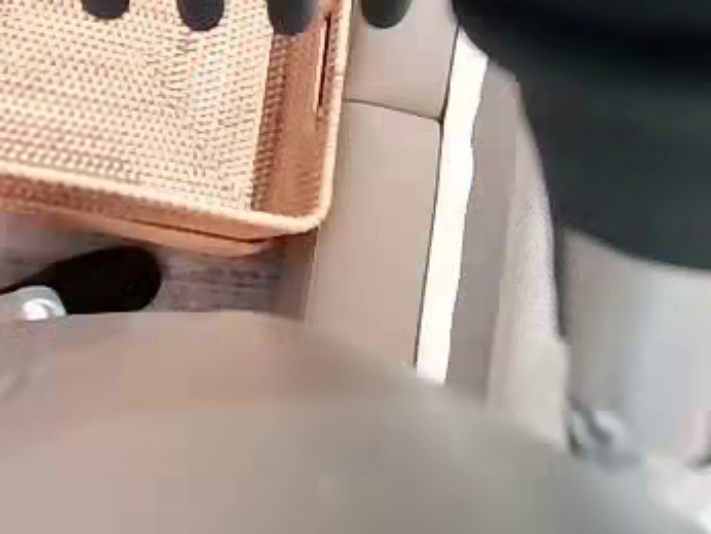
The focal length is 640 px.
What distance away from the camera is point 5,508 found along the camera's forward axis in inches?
3.77

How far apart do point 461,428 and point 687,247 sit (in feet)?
0.235

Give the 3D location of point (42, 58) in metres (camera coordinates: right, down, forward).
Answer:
(-0.258, -0.172, 0.484)

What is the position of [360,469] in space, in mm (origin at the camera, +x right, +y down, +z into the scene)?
(0, 36, 118)

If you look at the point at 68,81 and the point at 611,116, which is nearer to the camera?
the point at 611,116

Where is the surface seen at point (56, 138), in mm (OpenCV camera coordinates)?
(-245, -105, 486)

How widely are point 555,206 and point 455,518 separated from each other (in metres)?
0.059

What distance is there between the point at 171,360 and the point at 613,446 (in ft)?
0.308

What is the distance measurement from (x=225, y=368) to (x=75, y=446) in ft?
0.141

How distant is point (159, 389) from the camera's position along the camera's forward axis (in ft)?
0.433

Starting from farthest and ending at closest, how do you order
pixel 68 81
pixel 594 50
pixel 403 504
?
pixel 68 81, pixel 403 504, pixel 594 50

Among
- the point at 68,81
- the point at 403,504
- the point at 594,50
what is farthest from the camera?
the point at 68,81

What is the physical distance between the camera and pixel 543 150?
67mm

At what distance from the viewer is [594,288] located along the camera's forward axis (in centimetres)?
7.5

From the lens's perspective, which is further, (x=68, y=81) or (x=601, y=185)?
(x=68, y=81)

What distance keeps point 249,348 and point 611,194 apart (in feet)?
0.323

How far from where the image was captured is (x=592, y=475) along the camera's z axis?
113 millimetres

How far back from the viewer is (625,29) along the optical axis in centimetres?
5.3

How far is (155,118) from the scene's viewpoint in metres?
0.516

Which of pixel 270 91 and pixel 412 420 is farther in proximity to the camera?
pixel 270 91

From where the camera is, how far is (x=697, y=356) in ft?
0.250

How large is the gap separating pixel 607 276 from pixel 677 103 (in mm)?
25

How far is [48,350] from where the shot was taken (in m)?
0.166
